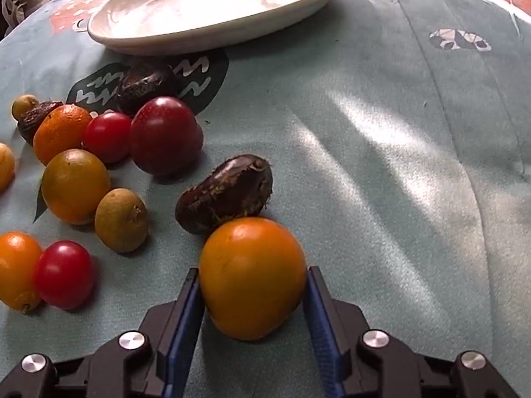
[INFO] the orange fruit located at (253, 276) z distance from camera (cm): 10.0
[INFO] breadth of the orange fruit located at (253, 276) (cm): 3.5
